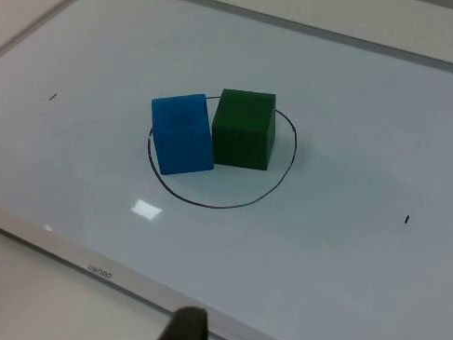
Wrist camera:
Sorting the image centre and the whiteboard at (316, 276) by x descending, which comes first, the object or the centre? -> the object
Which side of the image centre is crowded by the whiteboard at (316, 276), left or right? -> right
